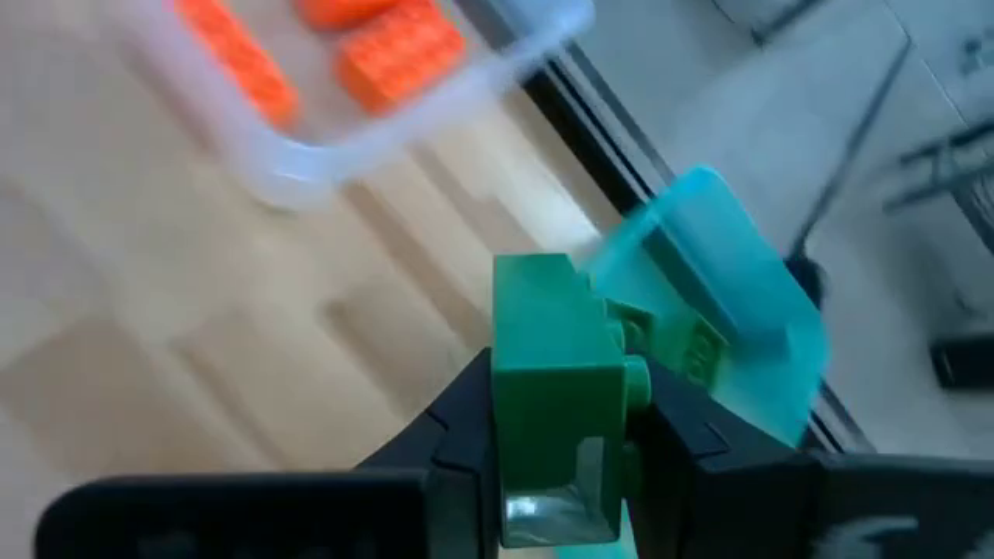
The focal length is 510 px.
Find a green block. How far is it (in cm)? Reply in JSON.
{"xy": [570, 382], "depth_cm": 7.3}
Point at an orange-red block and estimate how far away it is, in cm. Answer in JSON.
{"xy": [250, 67], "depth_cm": 19.8}
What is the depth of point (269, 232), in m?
0.20
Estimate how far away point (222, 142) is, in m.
0.20
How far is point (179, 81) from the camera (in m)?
0.20
